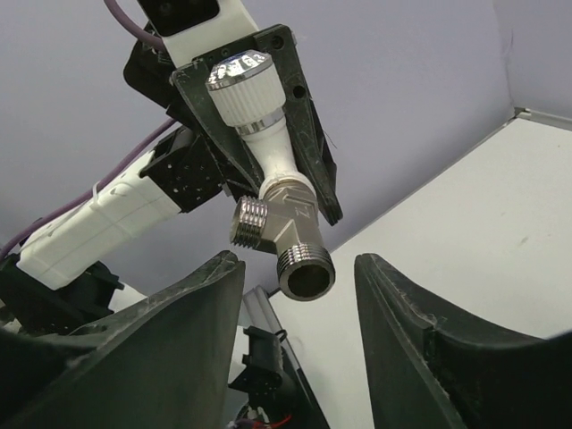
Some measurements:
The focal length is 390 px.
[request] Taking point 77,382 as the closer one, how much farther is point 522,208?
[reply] Roughly 24.4 inches.
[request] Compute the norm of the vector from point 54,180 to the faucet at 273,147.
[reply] Roughly 22.7 inches.
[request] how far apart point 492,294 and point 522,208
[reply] Roughly 7.6 inches.
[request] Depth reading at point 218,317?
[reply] Roughly 4.2 inches.
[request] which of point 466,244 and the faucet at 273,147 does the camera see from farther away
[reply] Point 466,244.
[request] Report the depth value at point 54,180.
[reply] Roughly 25.6 inches.
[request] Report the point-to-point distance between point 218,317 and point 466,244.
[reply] Roughly 26.2 inches.
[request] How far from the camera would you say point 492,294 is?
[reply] Roughly 22.8 inches.
